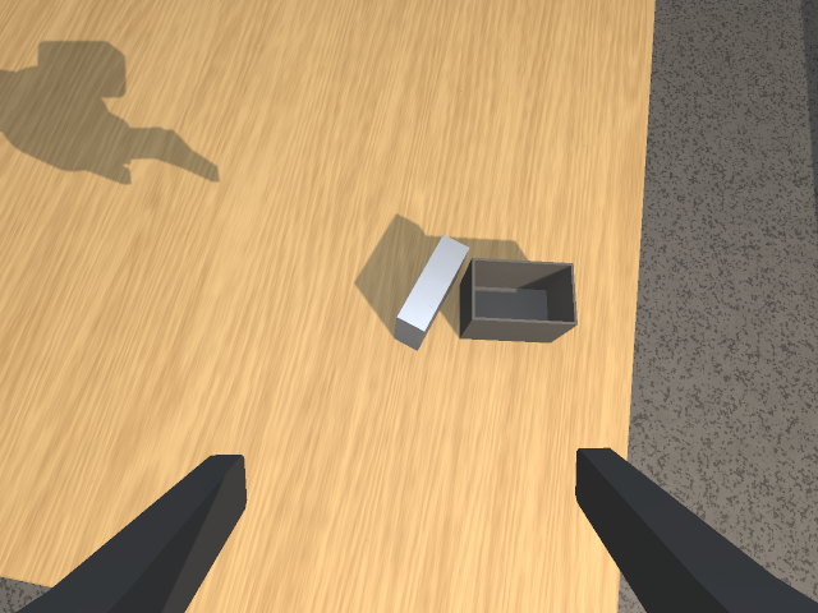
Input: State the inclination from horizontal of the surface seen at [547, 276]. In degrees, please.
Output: 90°.
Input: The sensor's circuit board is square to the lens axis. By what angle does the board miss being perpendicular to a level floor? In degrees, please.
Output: 72°.
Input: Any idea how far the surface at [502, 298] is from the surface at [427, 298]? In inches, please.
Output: 4.9 inches.
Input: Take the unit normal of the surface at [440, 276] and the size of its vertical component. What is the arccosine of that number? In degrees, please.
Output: 0°.
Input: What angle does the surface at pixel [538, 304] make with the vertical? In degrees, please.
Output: 90°.
